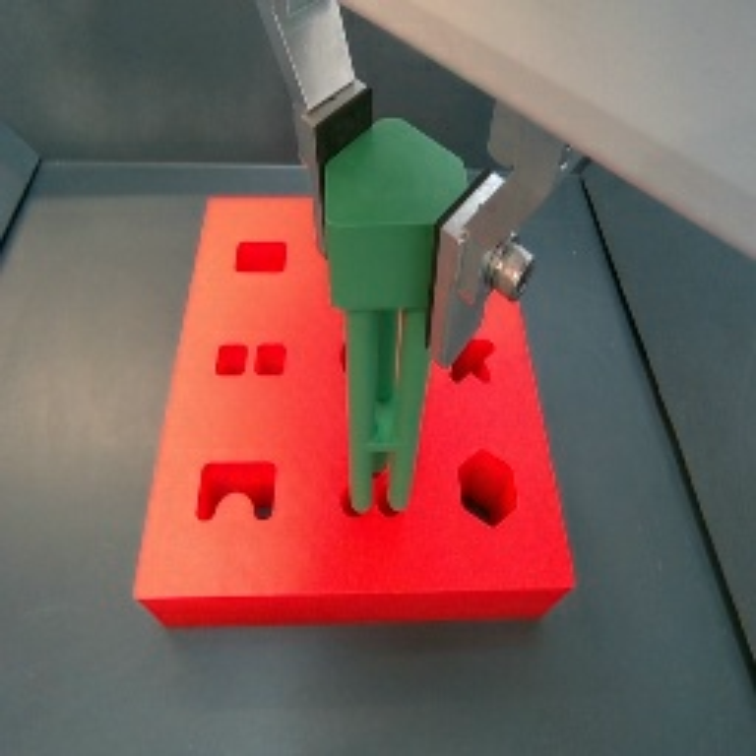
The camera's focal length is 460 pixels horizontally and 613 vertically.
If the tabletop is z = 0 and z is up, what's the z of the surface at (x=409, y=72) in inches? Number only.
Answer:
2.9
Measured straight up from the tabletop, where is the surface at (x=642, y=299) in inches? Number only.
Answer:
0.7
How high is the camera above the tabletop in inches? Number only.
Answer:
11.3
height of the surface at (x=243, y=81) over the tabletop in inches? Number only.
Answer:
2.3
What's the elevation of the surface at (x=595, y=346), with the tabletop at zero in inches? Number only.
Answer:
0.0
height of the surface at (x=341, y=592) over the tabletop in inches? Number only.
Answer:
1.9
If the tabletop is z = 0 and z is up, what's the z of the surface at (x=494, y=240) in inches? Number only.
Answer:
8.5
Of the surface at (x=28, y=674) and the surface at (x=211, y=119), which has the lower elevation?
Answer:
surface at (x=28, y=674)
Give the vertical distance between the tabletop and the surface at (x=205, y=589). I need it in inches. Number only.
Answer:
1.9
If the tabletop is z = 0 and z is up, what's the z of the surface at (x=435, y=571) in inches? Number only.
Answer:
1.9
